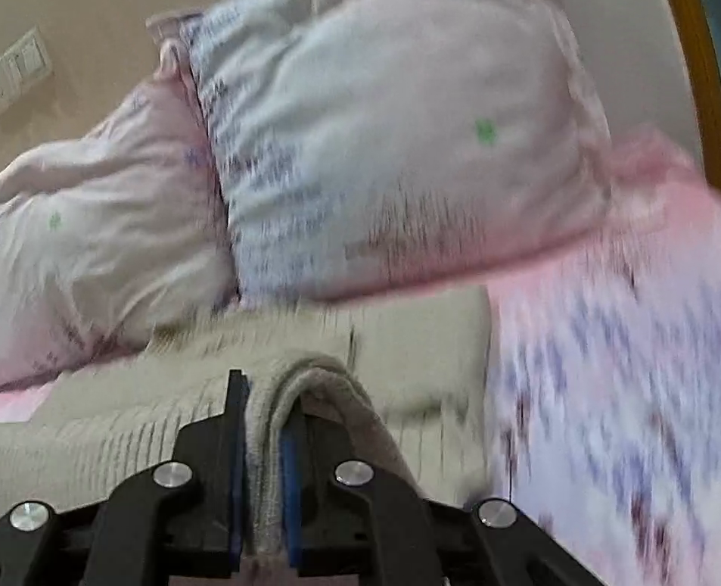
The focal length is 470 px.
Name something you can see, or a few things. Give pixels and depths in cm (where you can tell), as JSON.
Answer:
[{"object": "switch plate", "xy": [15, 72], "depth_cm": 52.8}, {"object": "pink bedsheet", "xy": [681, 381]}]

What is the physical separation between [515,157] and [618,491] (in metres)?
0.301

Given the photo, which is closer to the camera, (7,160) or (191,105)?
(191,105)

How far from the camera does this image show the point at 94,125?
0.569 meters

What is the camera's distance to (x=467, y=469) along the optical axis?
0.234 metres

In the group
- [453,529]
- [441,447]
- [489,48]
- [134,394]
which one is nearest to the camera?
[453,529]

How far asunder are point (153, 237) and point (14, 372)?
1.160ft

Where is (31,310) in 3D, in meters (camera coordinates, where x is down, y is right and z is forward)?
(0.029, -0.441, 0.514)

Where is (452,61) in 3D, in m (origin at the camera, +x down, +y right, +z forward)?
(-0.211, 0.095, 0.390)

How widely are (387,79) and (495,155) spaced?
0.122m

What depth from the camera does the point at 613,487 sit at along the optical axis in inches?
7.76

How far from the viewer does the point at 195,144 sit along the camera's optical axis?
51.2 cm

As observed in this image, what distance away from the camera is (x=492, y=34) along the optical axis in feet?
1.255

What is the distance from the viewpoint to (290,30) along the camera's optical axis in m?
0.437

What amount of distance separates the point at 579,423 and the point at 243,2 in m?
0.516

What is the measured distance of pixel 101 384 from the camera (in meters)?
0.486

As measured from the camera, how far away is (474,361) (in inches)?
12.37

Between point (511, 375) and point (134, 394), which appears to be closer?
point (511, 375)
